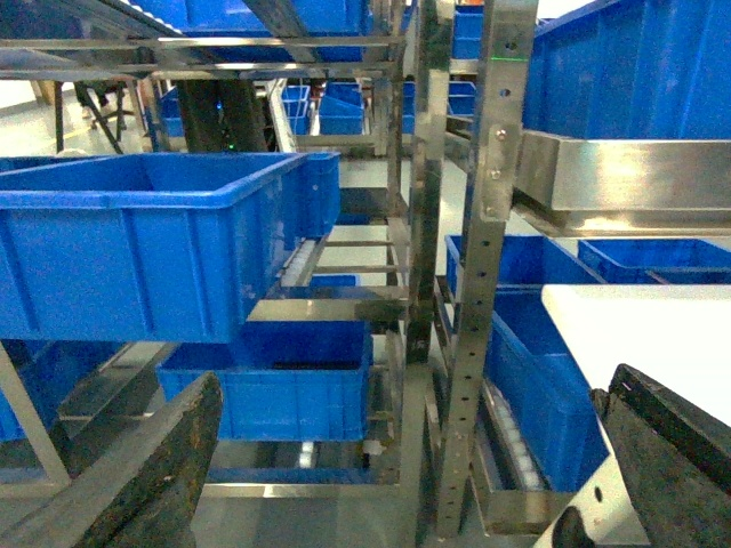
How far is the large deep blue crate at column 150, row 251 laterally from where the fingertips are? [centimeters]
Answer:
23.8 cm left
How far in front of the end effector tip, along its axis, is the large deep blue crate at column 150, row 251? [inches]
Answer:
13.9 in
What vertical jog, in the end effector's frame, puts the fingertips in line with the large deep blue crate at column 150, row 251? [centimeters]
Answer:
14.1 cm down
